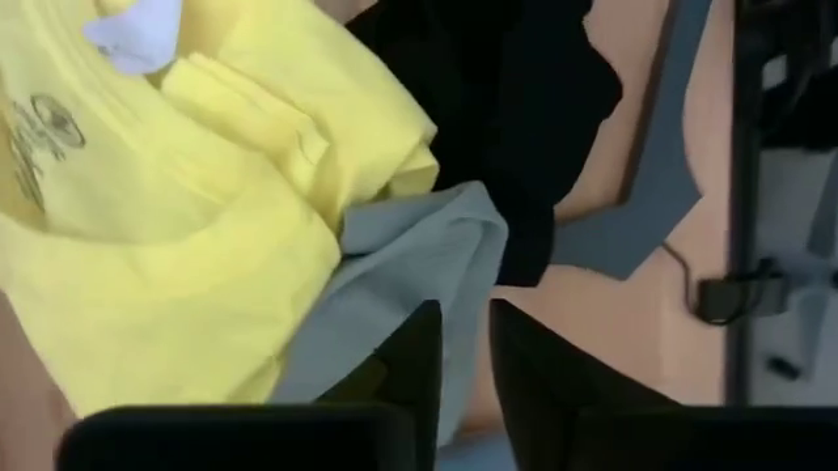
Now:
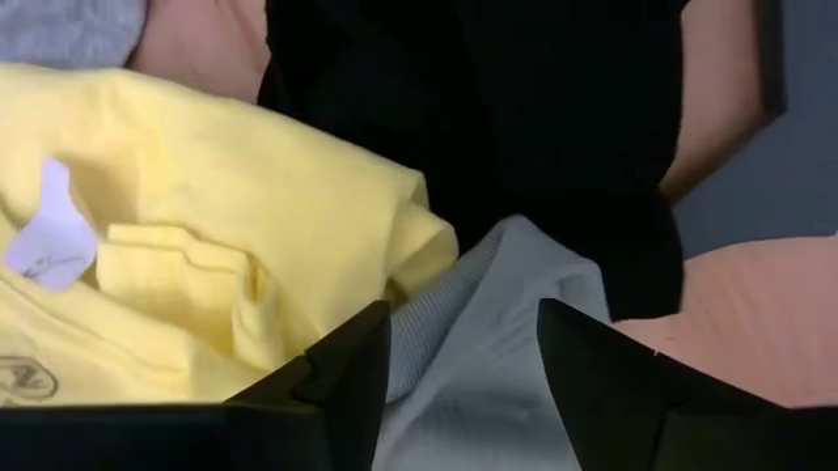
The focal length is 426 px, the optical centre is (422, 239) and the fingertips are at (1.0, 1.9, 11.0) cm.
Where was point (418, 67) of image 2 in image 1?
[464, 69]
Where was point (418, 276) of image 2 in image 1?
[404, 189]
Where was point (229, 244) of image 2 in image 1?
[299, 106]
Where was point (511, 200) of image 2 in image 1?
[480, 172]
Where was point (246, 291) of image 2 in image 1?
[300, 141]
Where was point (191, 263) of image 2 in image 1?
[255, 106]
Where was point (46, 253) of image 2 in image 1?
[124, 43]
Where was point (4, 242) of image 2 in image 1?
[85, 18]
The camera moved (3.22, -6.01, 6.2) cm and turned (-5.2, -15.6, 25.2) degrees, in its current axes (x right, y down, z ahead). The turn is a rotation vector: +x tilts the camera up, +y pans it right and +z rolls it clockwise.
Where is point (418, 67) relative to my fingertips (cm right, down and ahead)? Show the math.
Same point in image 1: (464, 69)
Lens distortion: small
With the camera's turn undone = (464, 69) rotated by (5.2, 15.6, -25.2) degrees = (493, -13)
Disparity in y = -13 − 67 = -80 px
Pixels from centre = -13 − 239 = -252 px
Depth = (focal length × move down − pixels from centre × move ahead) / disparity = (426 × (-6.01) − (-252) × 6.2) / (-80) = (-2560.26 − (-1562.4)) / (-80) = -997.86 / (-80) = 12.5 cm
Right of the camera = (x − centre x) × depth / focal length = (418 − 422) × 12.5 / 426 = -0.1 cm
Down from the camera = (y − centre y) × depth / focal length = (67 − 239) × 12.5 / 426 = -5.0 cm
From the fingertips = (right, down, depth) − fingertips = (-0.1, -5.0, 12.5) − (1.0, 1.9, 11.0) = (-1.1, -6.9, 1.5) cm
Between the fingers? no
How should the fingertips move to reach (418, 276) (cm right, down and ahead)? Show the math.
Same point in image 1: (404, 189)
Lens distortion: small
With the camera's turn undone = (404, 189) rotated by (5.2, 15.6, -25.2) degrees = (489, 136)
Disparity in y = 136 − 276 = -140 px
Pixels from centre = 136 − 239 = -103 px
Depth = (focal length × move down − pixels from centre × move ahead) / disparity = (426 × (-6.01) − (-103) × 6.2) / (-140) = (-2560.26 − (-638.6)) / (-140) = -1921.66 / (-140) = 13.7 cm
Right of the camera = (x − centre x) × depth / focal length = (418 − 422) × 13.7 / 426 = -0.1 cm
Down from the camera = (y − centre y) × depth / focal length = (276 − 239) × 13.7 / 426 = 1.2 cm
From the fingertips = (right, down, depth) − fingertips = (-0.1, 1.2, 13.7) − (1.0, 1.9, 11.0) = (-1.1, -0.7, 2.7) cm
Between the fingers? no
